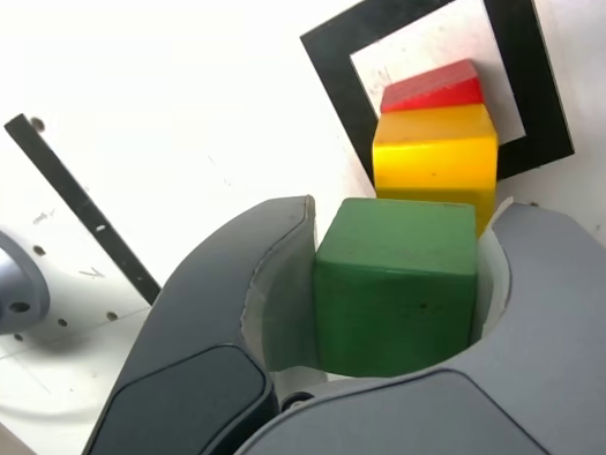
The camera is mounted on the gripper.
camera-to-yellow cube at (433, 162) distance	15.0 cm
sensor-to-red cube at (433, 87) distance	18.1 cm
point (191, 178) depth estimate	26.9 cm
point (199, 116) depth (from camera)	24.9 cm
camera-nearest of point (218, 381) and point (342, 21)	Point (218, 381)
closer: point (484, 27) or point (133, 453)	Point (133, 453)
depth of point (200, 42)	22.9 cm
